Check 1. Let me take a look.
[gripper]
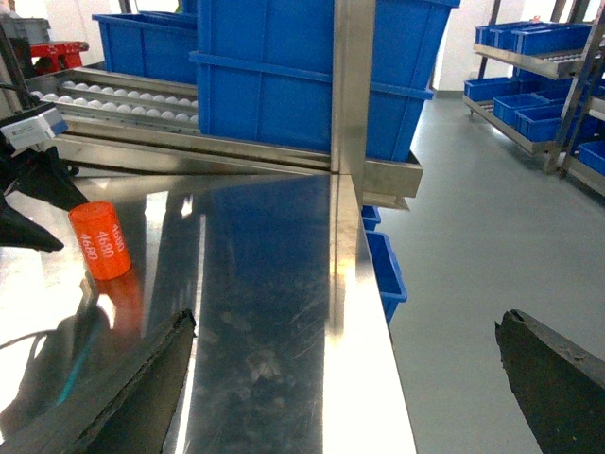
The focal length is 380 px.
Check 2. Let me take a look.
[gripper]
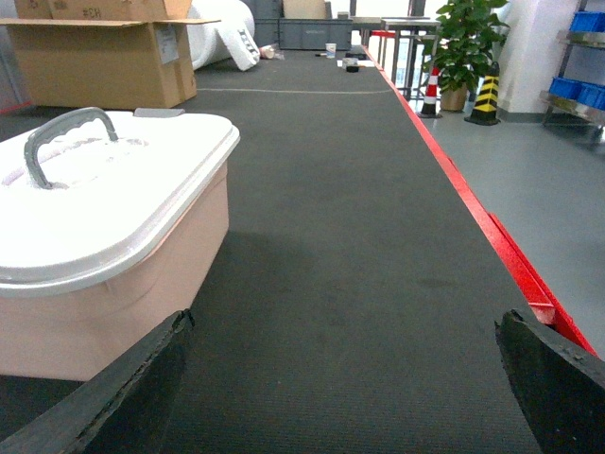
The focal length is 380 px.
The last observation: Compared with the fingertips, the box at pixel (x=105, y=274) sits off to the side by 5 inches to the left.
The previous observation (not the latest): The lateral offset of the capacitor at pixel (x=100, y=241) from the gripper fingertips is 10 inches to the left.
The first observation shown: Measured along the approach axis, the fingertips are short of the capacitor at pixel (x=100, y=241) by 11 inches.
